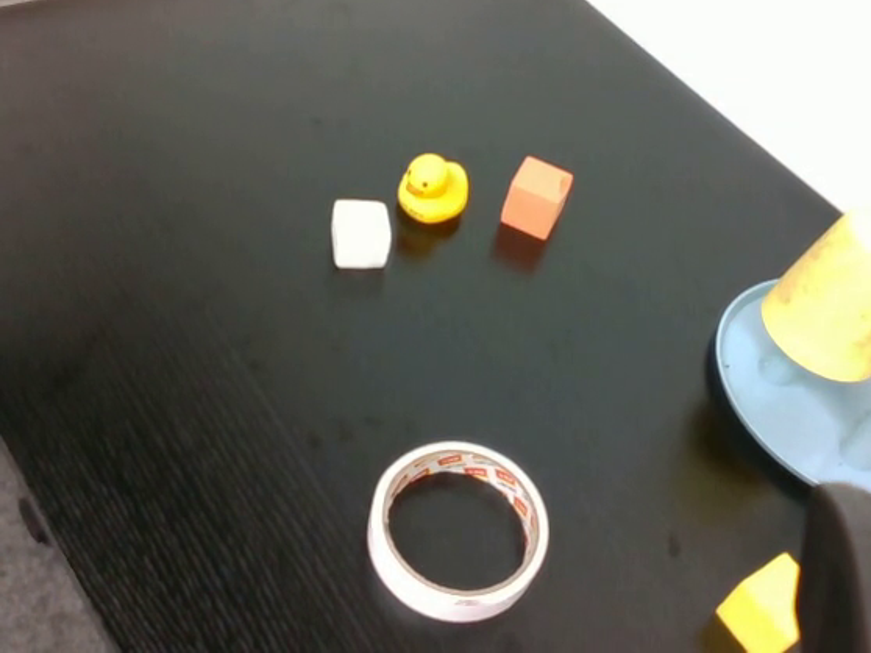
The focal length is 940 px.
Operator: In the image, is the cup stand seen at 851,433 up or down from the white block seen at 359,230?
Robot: Down.
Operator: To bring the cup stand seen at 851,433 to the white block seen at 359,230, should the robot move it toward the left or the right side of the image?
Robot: Left.
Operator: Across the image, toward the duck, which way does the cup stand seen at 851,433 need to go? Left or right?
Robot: Left.
